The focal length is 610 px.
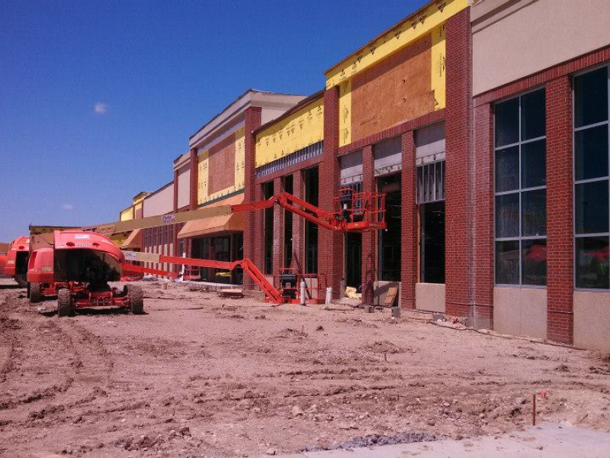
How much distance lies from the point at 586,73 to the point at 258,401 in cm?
1082

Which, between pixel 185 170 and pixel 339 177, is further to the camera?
pixel 185 170

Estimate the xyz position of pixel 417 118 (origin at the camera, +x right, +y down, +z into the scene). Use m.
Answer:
(3.70, -3.62, 19.91)

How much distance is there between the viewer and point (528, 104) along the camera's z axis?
15.5 meters

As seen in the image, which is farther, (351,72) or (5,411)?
(351,72)

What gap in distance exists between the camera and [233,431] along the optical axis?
6.67m

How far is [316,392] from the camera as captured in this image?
8.59 metres

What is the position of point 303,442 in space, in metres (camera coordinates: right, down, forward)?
(-0.01, 2.22, 6.31)

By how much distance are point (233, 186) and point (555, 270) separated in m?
26.0

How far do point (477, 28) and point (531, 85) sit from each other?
3119 mm

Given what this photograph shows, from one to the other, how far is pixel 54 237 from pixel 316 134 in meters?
12.1

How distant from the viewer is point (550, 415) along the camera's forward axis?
7.58 m

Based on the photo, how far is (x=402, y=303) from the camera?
20516mm

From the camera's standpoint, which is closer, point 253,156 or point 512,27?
point 512,27

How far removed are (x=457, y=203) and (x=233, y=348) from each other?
8.27 metres

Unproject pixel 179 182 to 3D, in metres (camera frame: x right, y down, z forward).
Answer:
(-10.75, -3.95, 51.91)

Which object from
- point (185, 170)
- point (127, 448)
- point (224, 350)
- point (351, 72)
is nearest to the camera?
point (127, 448)

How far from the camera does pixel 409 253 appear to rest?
20141 millimetres

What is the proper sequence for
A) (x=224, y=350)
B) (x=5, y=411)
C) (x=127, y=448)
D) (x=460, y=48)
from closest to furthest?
(x=127, y=448) → (x=5, y=411) → (x=224, y=350) → (x=460, y=48)

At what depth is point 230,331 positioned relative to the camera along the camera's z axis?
16.0 m

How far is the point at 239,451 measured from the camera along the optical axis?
598cm

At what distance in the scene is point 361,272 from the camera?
23.7 meters

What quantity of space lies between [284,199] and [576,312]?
13398mm
